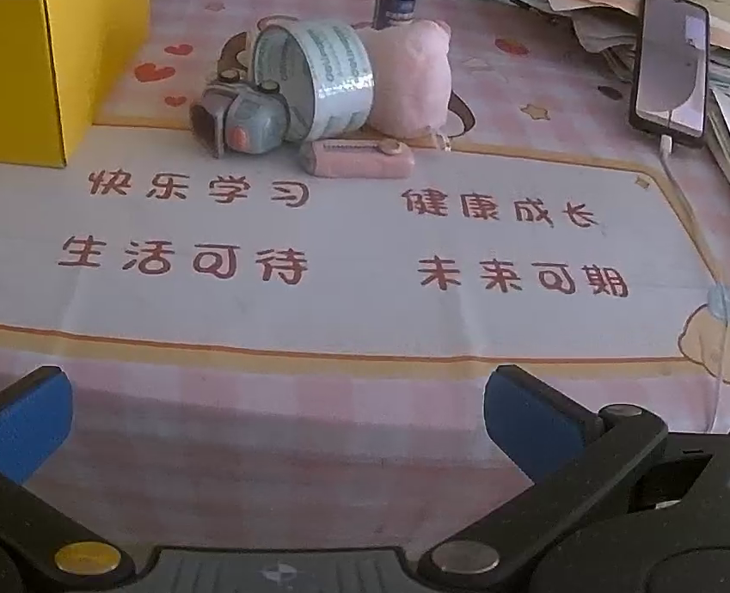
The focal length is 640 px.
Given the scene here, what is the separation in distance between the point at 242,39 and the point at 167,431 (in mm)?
386

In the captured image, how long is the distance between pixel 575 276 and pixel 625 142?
0.658ft

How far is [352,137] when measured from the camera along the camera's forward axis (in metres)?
0.427

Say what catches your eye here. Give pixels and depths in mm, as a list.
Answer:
- table [297,335]: 314 mm

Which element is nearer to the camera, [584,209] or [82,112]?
[82,112]

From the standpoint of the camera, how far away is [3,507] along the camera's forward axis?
62 millimetres

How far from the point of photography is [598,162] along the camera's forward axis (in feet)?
1.563

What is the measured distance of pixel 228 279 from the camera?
33.2 cm

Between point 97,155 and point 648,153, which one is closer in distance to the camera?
point 97,155

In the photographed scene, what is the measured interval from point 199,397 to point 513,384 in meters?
0.184

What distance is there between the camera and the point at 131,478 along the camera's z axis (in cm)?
29.6

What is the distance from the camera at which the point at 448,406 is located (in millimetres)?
299

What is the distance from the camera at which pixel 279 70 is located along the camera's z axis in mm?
392

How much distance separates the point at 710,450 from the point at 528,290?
28.5cm

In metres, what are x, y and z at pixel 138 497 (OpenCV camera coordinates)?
(-0.113, 0.106, 0.305)

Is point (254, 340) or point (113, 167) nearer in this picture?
point (254, 340)

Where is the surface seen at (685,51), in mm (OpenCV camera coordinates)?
(309, -216, 518)

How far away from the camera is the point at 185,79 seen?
46.9cm
